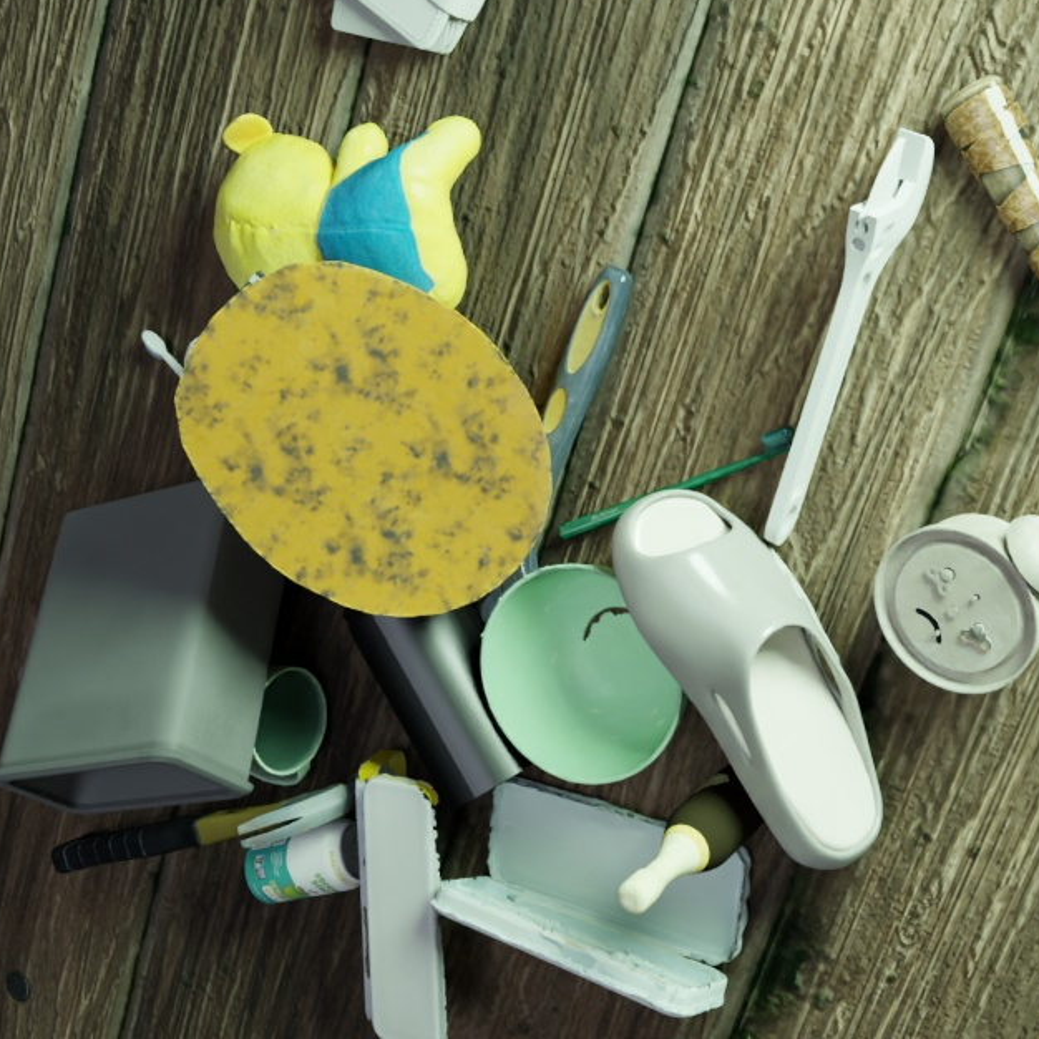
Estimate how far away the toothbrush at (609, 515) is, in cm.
102.9
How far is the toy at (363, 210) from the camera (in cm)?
109.2
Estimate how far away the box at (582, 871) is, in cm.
107.2
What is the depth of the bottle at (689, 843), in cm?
96.4
